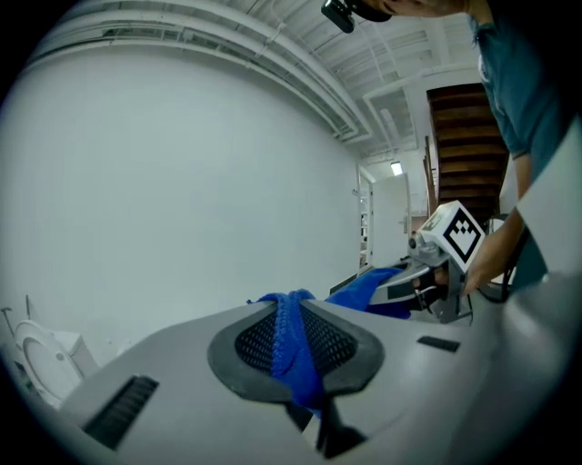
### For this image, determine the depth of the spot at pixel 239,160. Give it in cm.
90.2 cm.

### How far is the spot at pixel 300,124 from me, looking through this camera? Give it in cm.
That's 132.3 cm.

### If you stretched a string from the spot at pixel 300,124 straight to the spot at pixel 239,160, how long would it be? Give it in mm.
Approximately 949 mm.

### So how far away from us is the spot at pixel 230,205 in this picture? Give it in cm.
About 87.9 cm from the camera.

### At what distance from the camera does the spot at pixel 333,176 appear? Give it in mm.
The depth is 1742 mm.

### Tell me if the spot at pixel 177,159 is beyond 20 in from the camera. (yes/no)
yes

